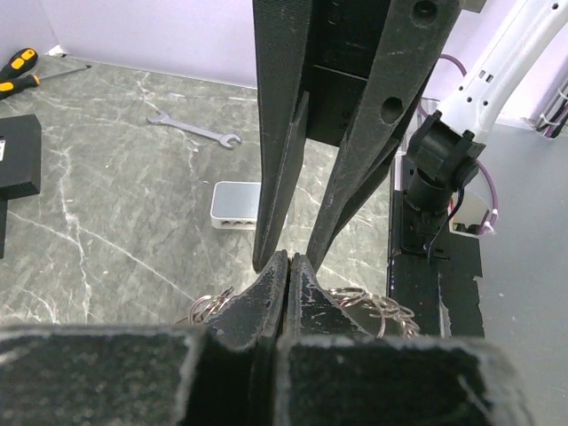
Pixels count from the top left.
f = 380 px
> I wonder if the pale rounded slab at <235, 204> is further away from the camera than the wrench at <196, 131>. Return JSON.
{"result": false}
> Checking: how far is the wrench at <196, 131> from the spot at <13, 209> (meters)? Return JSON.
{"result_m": 0.282}
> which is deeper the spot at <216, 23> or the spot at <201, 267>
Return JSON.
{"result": "spot at <216, 23>"}
